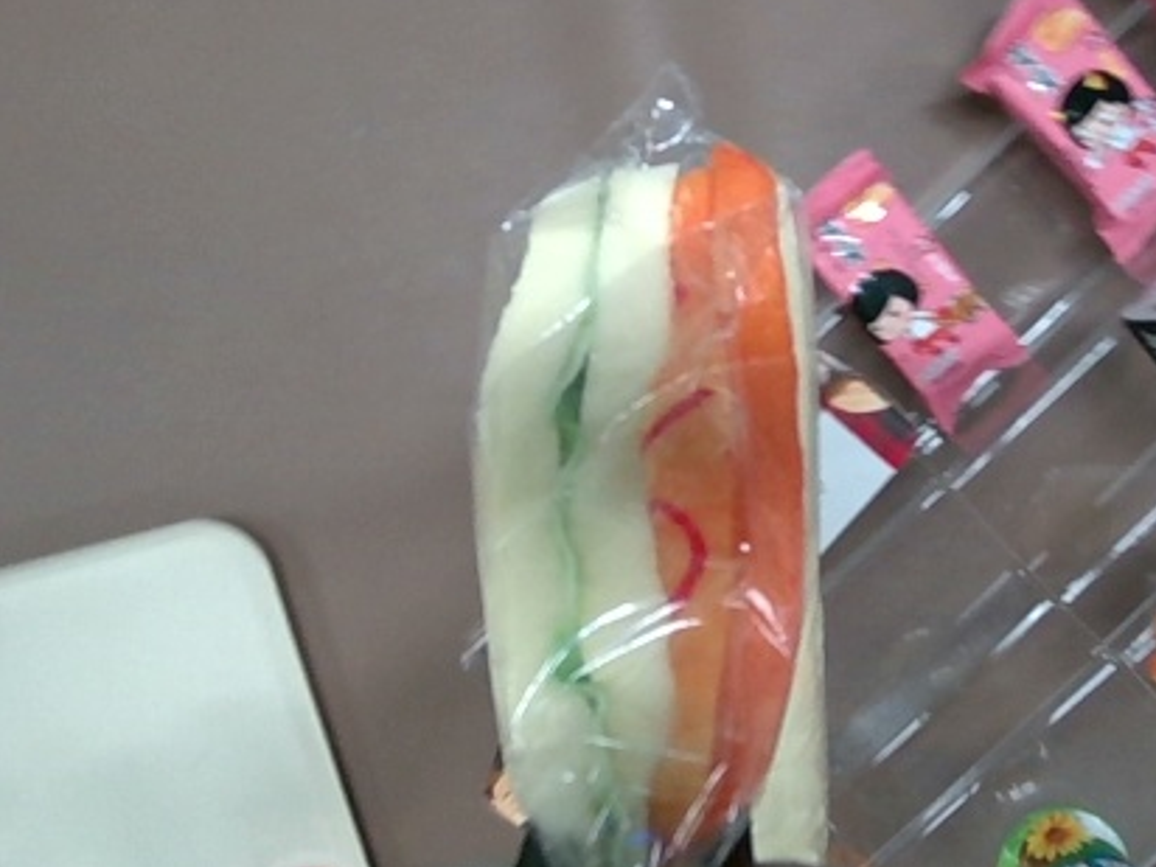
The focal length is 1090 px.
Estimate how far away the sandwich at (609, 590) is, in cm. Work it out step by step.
Actual size ≈ 4.5 cm
Edges: (480, 594), (817, 584)
Size in the image = sqrt((817 - 480)^2 + (594 - 584)^2) = 337 px
Distance = focal length * actual size / size in the image = 1090 * 4.5 / 337 = 14.6 cm
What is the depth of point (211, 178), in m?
0.526
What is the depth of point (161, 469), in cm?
54.3
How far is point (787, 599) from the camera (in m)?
0.143
